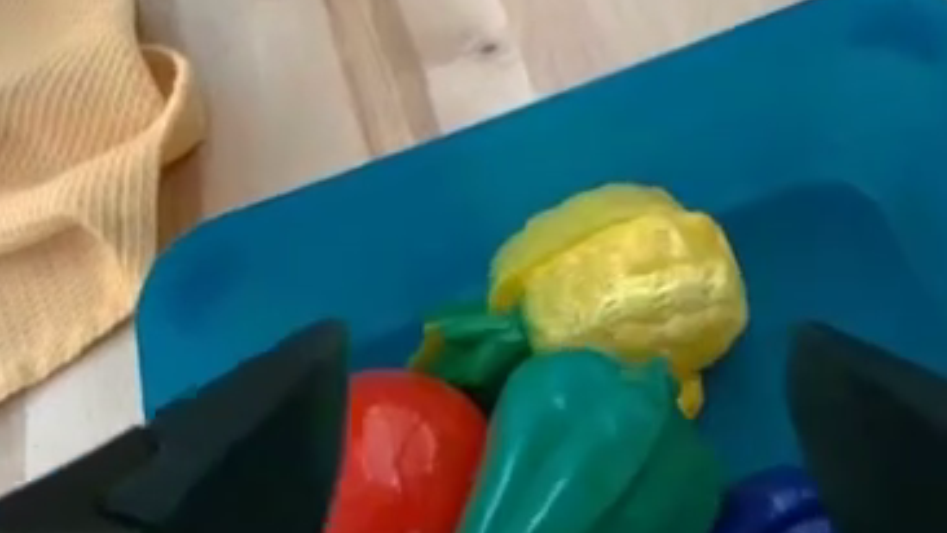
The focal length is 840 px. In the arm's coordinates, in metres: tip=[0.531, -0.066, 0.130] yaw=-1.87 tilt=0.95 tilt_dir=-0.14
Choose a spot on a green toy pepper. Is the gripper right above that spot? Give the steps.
Green toy pepper: pixel (598, 482)
Where the gripper would land: (613, 475)
Gap right in the picture ≈ -0.003 m
Gap up in the picture ≈ -0.001 m
Picture right, in the arm's axes = (cos(yaw), sin(yaw)) = (cos(-1.87), sin(-1.87)) = (-0.295, -0.956)
Picture up, in the arm's axes = (-sin(yaw), cos(yaw)) = (0.956, -0.295)
Move = gap right × picture right + gap up × picture up = -0.003 × (-0.295, -0.956) + (-0.001) × (0.956, -0.295) = (0.000, 0.003) m
New position = tip + move = (0.531, -0.066) + (0.000, 0.003) = (0.531, -0.063) m
Distance to move = √(0.000² + 0.003²) = 0.003 m
Lined up (within 0.02 m)? 0.003 < 0.02, so yes
